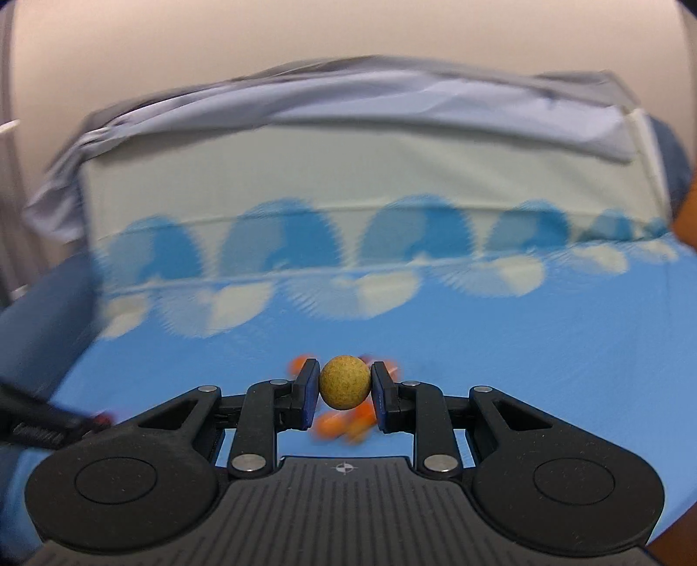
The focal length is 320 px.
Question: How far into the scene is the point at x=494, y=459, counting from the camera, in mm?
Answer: It's 55 mm away.

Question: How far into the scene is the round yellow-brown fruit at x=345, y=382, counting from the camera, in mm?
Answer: It's 129 mm away.

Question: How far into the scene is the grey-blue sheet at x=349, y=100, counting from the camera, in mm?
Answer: It's 588 mm away.

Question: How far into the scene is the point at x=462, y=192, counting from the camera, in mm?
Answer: It's 666 mm away.

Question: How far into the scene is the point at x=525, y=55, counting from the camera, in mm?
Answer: It's 640 mm away.

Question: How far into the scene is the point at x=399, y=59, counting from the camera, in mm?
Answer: It's 619 mm away.

